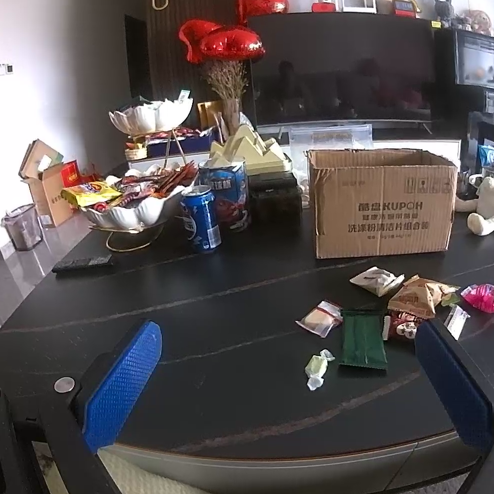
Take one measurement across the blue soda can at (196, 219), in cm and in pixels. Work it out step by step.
Real size ≈ 5.8 cm
Opposite edges: (183, 222), (215, 216)
Apparent size = √((215 − 183)² + (222 − 216)²) = 33 px
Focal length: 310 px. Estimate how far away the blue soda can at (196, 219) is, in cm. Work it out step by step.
Distance from the camera = focal length × real size ÷ apparent size = 310 × 5.8 ÷ 33 = 54.5 cm
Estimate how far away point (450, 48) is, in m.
1.471
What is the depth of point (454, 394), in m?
0.074
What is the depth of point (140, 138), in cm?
157.6
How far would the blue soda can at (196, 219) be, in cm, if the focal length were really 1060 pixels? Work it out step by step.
Distance from the camera = focal length × real size ÷ apparent size = 1060 × 5.8 ÷ 33 = 186.3 cm
